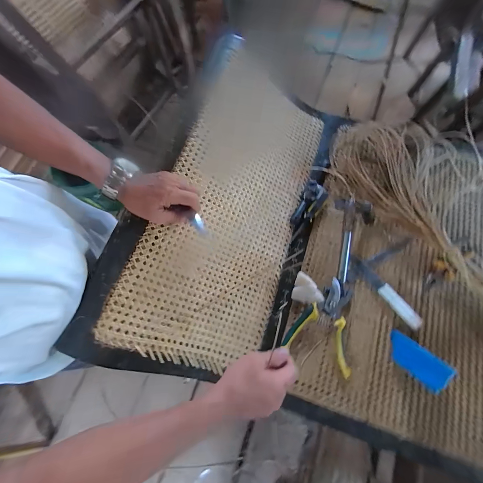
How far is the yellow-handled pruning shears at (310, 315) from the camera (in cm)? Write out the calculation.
Edges: (299, 272), (347, 379)
Physical size parallel to the image plane: about 24.5 cm
Apparent size = sqrt((347 - 299)^2 + (379 - 272)^2) = 117 px
Focal length: about 220 px
Distance from the camera = focal length * physical size / apparent size = 220 * 24.5 / 117 = 46.1 cm
